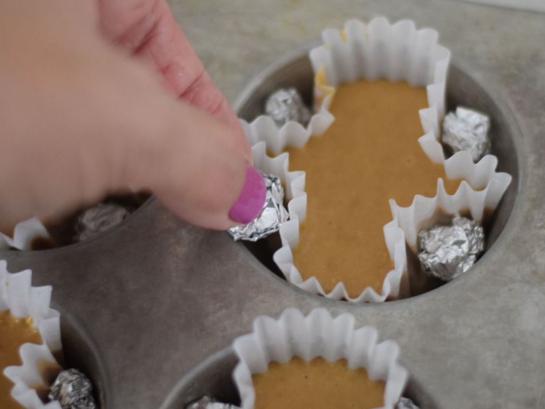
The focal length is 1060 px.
Could you tell me whether the white paper cupcake liner at pixel (x=376, y=63) would fit into a gap 3 in wide? (yes/no) yes
what depth is the white paper cupcake liner at pixel (x=376, y=63) at
I need it in inches. Roughly is fine. Around 10 in.
